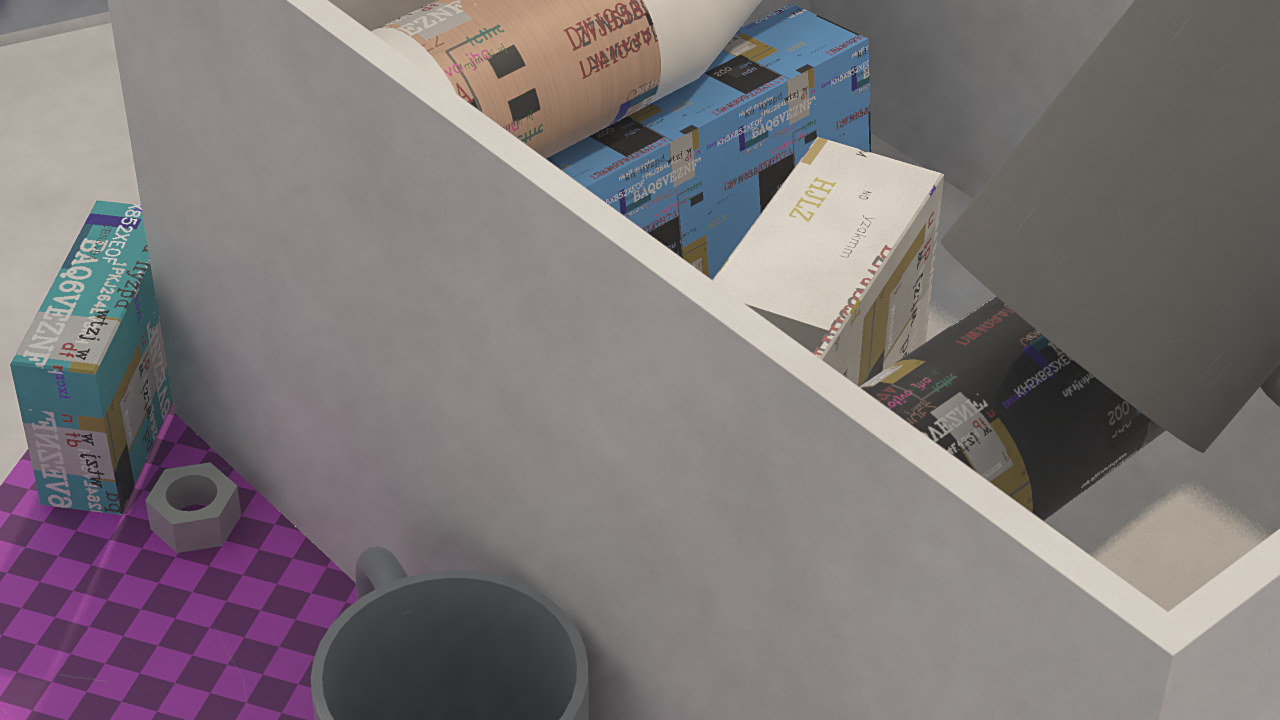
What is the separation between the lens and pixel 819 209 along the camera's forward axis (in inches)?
31.11

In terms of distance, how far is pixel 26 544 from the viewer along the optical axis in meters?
0.813

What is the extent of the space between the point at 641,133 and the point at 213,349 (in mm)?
156

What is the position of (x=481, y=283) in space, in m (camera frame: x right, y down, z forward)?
(-0.041, -0.020, 0.643)

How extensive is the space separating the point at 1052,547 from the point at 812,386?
0.067 meters

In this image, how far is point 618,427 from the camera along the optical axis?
62.1 cm

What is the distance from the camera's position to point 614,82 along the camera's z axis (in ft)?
2.599

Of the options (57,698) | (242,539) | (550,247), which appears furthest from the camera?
(242,539)

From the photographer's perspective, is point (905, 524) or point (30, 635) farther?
point (30, 635)

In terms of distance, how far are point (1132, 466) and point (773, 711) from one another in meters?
0.256

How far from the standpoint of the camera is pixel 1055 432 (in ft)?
2.236

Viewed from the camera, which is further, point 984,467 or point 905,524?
point 984,467

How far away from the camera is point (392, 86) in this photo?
633 mm

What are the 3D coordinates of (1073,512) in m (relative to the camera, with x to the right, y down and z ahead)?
(0.142, 0.050, 0.823)

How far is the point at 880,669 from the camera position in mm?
577

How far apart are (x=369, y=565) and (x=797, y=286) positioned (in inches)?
6.14

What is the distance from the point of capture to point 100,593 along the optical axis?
2.617ft
